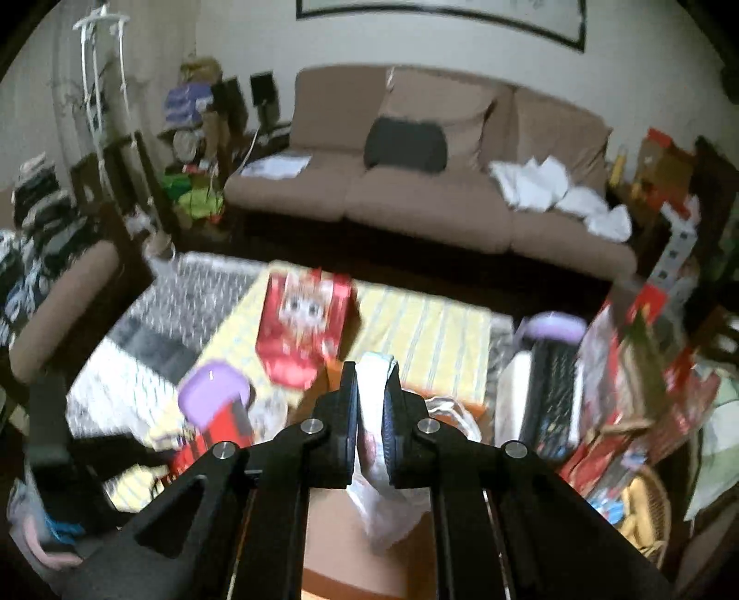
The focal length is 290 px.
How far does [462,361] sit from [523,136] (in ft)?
4.10

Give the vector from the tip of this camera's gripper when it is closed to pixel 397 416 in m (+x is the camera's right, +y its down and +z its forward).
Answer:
(0.009, 0.002, -0.038)

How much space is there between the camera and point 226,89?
48.18 inches

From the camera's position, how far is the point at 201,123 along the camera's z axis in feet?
4.26

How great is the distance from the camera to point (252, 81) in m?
1.23

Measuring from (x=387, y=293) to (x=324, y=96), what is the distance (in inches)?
44.79

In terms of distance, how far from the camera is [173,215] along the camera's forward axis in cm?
131.3

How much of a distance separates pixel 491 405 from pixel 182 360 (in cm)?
56.2

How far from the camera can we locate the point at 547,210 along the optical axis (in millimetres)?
900

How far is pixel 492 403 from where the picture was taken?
40.0cm

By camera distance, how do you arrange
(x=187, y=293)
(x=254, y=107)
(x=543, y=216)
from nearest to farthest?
(x=187, y=293)
(x=543, y=216)
(x=254, y=107)

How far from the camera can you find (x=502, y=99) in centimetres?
100.6

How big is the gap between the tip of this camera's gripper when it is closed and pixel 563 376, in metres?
0.32

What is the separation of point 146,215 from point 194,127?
2.114ft

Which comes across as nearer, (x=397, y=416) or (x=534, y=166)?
(x=397, y=416)

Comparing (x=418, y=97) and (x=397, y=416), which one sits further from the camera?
(x=418, y=97)

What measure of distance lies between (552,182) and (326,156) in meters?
1.00

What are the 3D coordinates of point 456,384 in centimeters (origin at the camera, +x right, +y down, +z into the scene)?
(13.8, 12.9, 41.8)

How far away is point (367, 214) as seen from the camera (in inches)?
37.89

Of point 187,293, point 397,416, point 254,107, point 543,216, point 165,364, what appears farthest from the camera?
point 254,107

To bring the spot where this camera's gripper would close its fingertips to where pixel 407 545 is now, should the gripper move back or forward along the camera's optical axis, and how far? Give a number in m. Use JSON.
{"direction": "forward", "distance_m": 0.122}

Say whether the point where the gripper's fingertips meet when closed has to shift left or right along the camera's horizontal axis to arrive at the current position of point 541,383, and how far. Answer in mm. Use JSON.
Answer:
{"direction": "right", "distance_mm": 225}

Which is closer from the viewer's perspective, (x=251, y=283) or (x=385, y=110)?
(x=251, y=283)

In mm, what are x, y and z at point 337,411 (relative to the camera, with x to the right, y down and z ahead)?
(-10, 38, 94)

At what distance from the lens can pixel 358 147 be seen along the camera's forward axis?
48.85 inches

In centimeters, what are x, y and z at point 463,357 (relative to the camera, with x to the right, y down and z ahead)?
(16.2, 9.4, 45.5)

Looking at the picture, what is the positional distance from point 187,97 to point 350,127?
1.12m
